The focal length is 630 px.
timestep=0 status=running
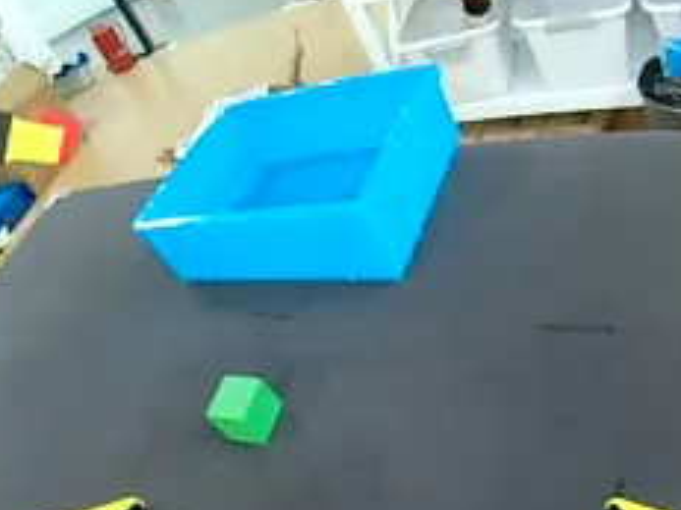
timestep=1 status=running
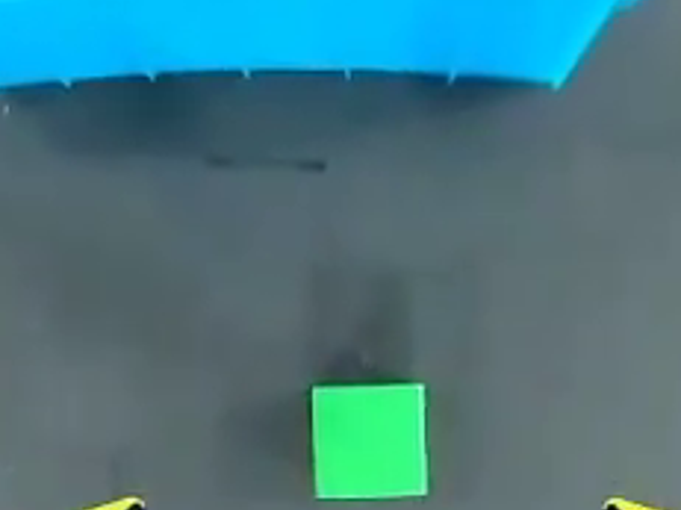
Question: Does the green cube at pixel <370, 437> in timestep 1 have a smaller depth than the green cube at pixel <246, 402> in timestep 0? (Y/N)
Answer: Y

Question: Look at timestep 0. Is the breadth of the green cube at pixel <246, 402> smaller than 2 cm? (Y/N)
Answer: N

